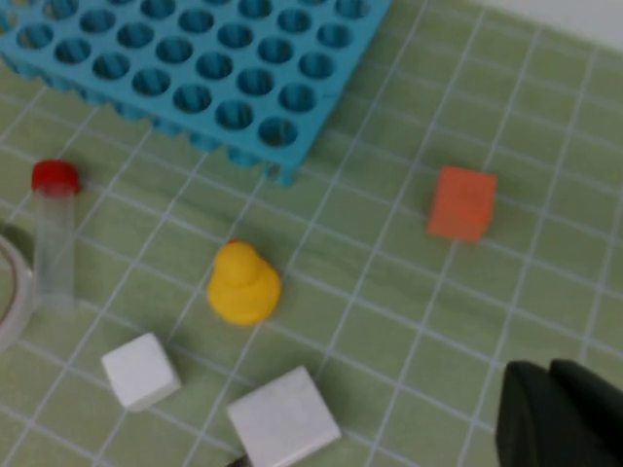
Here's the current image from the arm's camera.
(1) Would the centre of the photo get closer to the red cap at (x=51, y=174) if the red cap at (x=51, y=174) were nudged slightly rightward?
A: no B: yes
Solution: B
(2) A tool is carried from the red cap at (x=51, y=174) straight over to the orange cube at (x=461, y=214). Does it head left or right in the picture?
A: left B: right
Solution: B
